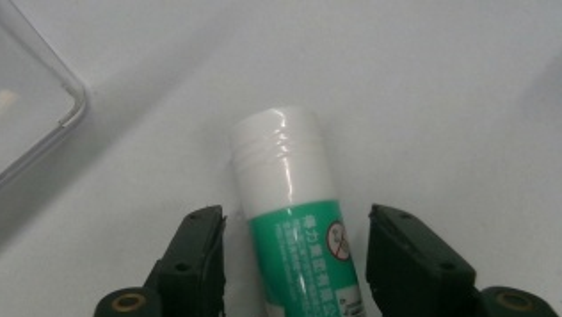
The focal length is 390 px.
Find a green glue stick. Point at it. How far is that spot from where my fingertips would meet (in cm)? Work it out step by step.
Where the fingertips would meet: at (289, 239), depth ≈ 11.4 cm
Green glue stick: at (289, 196), depth ≈ 9.5 cm
Ahead = object depth − fingertip depth = 9.5 − 11.4 = -1.9 cm
Right of the fingertips ≈ -0.2 cm
Down from the fingertips ≈ -1.2 cm
Straight-line distance = √(ahead² + right² + down²) = √((-1.9)² + (-0.2)² + (-1.2)²) = 2.3 cm
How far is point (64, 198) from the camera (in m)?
0.12
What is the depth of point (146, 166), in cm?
12.1
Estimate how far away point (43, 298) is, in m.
0.11
